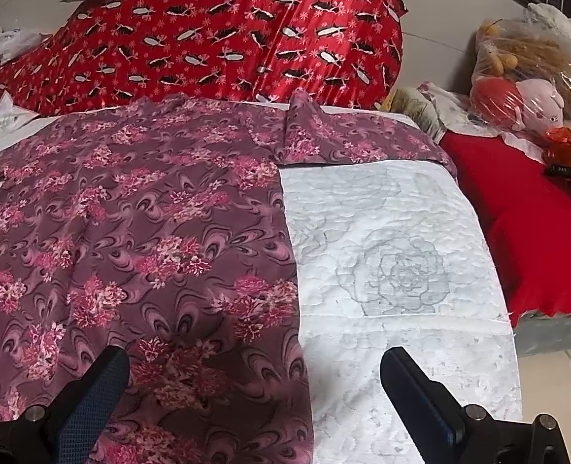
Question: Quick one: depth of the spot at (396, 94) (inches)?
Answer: 30.9 inches

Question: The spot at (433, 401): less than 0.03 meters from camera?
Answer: no

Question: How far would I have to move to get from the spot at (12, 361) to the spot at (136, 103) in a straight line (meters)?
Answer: 0.455 meters

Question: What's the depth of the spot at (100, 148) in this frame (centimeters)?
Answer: 34.1 centimeters

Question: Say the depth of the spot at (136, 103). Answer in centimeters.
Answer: 45.5 centimeters

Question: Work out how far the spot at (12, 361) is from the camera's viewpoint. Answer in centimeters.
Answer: 15.1 centimeters

